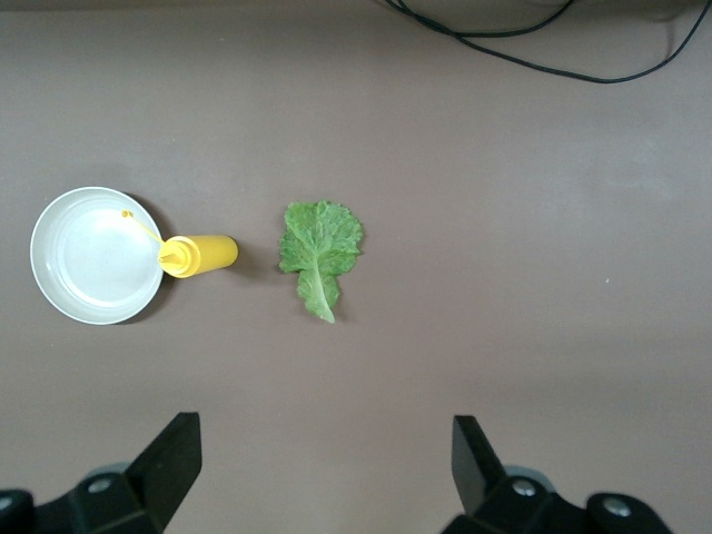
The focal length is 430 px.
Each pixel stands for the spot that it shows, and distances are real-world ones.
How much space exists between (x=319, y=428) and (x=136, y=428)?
0.285 meters

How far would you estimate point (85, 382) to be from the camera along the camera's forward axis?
2.147ft

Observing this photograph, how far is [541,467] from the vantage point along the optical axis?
24.64 inches

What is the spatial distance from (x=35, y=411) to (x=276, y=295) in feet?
1.398

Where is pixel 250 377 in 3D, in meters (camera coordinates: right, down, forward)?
(-0.161, 0.162, 0.640)

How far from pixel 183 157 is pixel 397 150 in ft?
1.010

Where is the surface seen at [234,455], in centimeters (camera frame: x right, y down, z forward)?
(-19.0, 28.4, 65.1)

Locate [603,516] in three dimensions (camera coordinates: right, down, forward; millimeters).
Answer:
(53, 54, 93)

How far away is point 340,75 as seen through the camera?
59.6cm

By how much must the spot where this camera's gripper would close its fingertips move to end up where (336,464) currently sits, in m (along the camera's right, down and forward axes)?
(-0.023, 0.233, 0.479)

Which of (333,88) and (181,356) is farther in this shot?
(181,356)

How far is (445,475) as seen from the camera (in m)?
0.635

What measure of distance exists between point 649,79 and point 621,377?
412 mm

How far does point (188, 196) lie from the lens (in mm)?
622

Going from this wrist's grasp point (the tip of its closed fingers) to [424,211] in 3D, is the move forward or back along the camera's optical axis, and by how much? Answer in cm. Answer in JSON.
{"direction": "forward", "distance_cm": 44.2}

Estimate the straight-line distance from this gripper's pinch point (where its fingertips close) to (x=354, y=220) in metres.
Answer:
0.460

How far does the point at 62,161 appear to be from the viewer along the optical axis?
2.060 ft

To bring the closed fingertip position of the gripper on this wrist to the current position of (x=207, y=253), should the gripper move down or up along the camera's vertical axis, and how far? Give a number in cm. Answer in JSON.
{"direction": "up", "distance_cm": 7.9}

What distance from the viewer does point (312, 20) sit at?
592mm

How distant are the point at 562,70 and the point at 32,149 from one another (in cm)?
76.4

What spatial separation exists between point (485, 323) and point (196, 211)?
44.6 centimetres

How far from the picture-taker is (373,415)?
24.93 inches

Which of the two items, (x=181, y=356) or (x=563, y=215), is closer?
(x=563, y=215)

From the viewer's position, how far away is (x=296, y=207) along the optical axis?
605 millimetres
